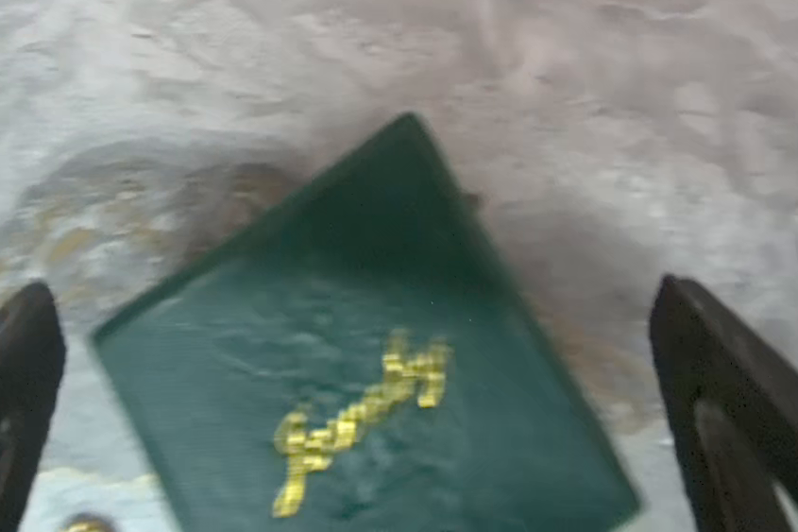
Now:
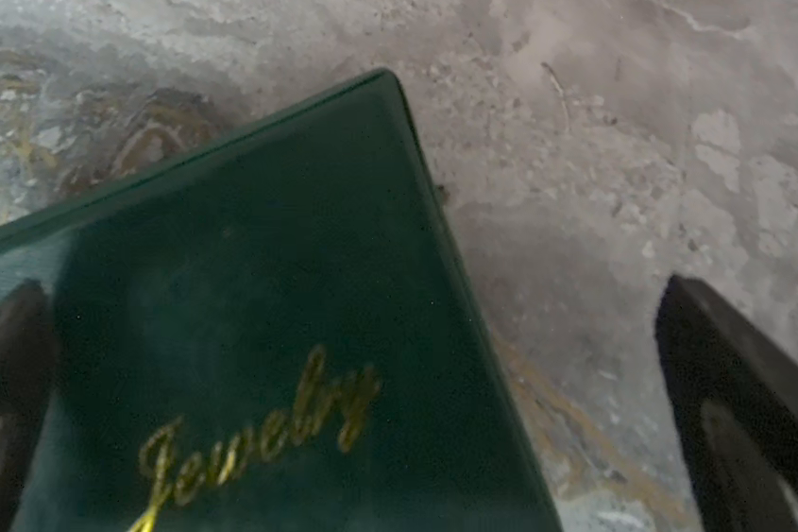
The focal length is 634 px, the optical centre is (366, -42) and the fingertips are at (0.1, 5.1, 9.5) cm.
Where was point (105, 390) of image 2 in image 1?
[243, 395]
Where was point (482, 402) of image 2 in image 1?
[535, 361]
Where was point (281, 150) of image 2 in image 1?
[339, 193]
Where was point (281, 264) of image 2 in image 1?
[356, 276]
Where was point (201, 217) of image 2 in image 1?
[287, 256]
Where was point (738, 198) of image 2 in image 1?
[725, 152]
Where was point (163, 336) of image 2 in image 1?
[278, 348]
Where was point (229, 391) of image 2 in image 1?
[334, 378]
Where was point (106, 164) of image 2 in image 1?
[209, 234]
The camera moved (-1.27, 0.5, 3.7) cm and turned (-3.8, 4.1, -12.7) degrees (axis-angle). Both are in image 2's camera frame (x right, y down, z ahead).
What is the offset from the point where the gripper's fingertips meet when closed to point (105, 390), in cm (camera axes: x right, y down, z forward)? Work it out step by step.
Match in image 1: (243, 395)
Lens distortion: small, but non-square pixels can throw off triangulation
Estimated depth ~ 10.1 cm
Right of the camera ~ -4.2 cm
Down from the camera ~ 6.4 cm
From the fingertips = (right, down, depth) - fingertips = (-4.2, 6.4, 10.1) - (0.1, 5.1, 9.5) = (-4.3, 1.3, 0.6) cm
Between the fingers? maybe
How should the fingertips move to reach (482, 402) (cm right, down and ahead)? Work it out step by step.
Match in image 1: (535, 361)
Lens distortion: small, but non-square pixels can throw off triangulation
Estimated depth ~ 10.4 cm
Right of the camera ~ 1.9 cm
Down from the camera ~ 6.8 cm
From the fingertips = (right, down, depth) - fingertips = (1.9, 6.8, 10.4) - (0.1, 5.1, 9.5) = (1.8, 1.7, 0.9) cm
Between the fingers? no
